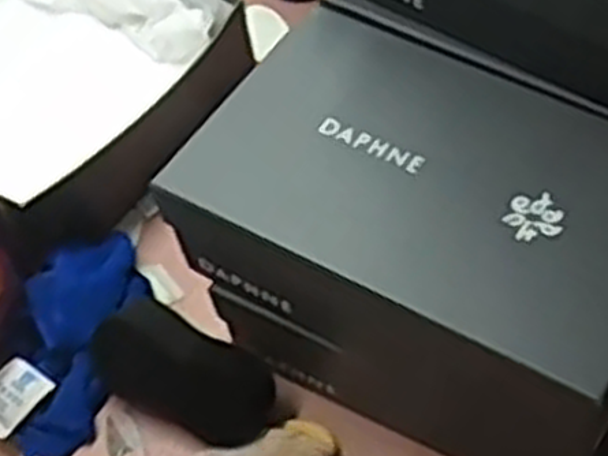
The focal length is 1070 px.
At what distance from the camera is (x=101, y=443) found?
0.784 metres

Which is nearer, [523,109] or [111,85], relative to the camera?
[523,109]

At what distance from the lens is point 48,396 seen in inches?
30.75

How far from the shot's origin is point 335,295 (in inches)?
24.96

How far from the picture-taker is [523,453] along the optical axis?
66.3 centimetres

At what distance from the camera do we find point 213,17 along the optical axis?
890mm

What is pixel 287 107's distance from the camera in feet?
2.234

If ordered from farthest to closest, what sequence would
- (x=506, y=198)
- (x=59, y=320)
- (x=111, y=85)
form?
(x=111, y=85) → (x=59, y=320) → (x=506, y=198)

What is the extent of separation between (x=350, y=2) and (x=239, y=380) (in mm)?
271

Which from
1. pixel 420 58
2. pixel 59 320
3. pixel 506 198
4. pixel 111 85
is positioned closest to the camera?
pixel 506 198

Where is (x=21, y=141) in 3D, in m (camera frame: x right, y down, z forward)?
(-0.228, -0.071, 0.904)

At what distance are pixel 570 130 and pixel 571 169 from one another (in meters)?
0.035

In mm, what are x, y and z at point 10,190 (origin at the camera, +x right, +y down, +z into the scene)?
(-230, -30, 880)

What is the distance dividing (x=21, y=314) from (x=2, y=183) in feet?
0.432

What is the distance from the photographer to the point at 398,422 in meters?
0.740

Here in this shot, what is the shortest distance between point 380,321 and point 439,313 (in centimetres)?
5.1

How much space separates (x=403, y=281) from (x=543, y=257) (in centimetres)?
8.2

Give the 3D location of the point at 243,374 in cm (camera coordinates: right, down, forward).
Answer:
(-4.1, 10.2, 75.9)

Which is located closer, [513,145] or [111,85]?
[513,145]

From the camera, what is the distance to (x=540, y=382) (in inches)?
22.20

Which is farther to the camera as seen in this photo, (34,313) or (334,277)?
(34,313)

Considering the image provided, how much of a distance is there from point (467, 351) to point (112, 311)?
30.0 cm

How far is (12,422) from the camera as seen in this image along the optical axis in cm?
77.0
